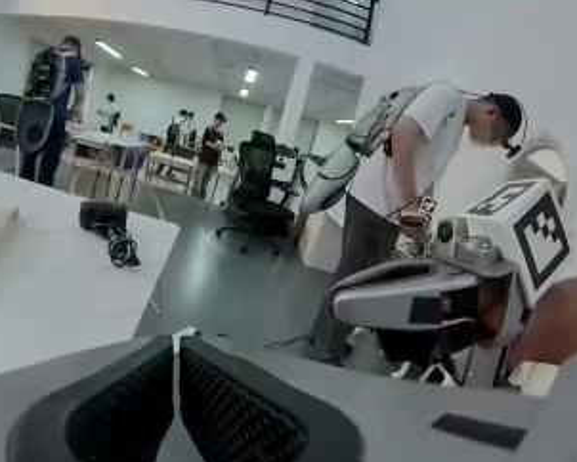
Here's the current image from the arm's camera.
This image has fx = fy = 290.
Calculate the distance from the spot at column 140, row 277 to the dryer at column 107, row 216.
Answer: 0.20 metres
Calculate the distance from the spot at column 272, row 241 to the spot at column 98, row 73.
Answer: 4.87 metres
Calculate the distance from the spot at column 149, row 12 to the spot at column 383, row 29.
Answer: 3.41 metres
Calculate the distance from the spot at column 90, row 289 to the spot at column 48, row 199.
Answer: 0.45 metres
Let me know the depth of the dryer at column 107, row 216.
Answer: 0.60 metres
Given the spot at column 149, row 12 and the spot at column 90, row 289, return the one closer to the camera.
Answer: The spot at column 90, row 289
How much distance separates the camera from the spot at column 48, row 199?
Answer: 0.63 metres
